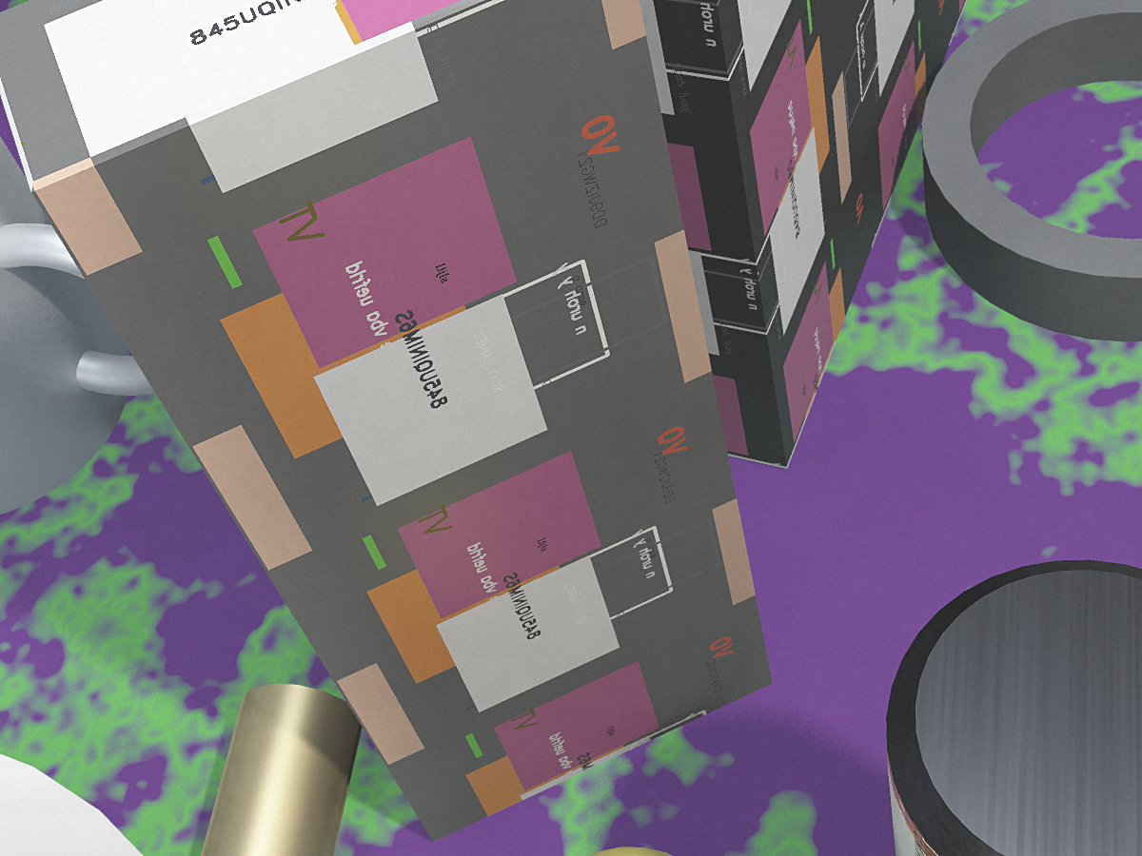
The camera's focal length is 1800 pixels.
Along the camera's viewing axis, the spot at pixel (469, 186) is 251 millimetres out.
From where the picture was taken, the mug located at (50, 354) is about 442 millimetres away.
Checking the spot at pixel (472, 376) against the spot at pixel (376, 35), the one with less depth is the spot at pixel (376, 35).
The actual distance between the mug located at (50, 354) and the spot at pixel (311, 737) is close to 126 millimetres.
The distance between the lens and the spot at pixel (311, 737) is 381 millimetres.
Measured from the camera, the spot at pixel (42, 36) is 239 millimetres away.
